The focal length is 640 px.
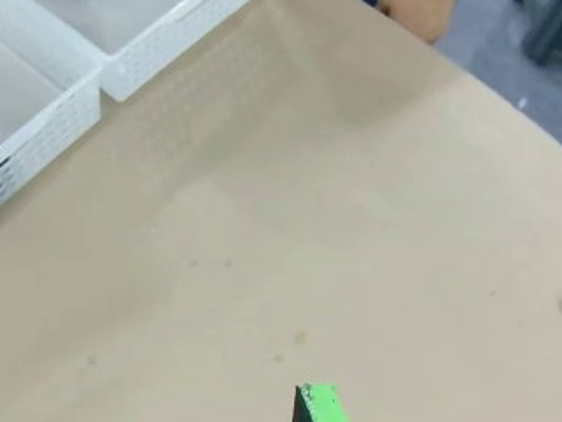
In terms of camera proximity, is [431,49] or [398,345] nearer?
[398,345]

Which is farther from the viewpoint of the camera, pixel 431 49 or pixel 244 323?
pixel 431 49

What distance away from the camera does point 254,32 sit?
2.114 ft

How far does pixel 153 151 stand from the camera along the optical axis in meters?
0.580

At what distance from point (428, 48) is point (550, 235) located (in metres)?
0.220

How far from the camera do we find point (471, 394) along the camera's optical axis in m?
0.448

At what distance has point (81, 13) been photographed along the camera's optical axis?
0.601 m

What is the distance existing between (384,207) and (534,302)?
145 millimetres

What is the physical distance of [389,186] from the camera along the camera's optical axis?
536 millimetres

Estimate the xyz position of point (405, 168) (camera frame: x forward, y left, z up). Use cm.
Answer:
(54.3, -10.8, 3.7)

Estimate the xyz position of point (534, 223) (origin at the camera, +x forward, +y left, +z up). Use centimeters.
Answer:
(51.2, -21.5, -0.7)

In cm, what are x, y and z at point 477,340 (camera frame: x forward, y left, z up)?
(46.8, -15.2, -9.5)

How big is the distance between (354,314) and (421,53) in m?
0.276

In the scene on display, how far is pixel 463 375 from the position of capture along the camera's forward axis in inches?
17.95

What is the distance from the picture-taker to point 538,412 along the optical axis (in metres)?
0.435

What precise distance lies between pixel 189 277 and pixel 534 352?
0.920ft

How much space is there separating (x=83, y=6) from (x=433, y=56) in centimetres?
35.0

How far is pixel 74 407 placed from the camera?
466 millimetres

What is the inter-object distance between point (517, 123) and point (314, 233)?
0.719 ft

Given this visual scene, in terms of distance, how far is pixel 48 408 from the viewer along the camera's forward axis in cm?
46.6

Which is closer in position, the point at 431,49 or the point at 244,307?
the point at 244,307
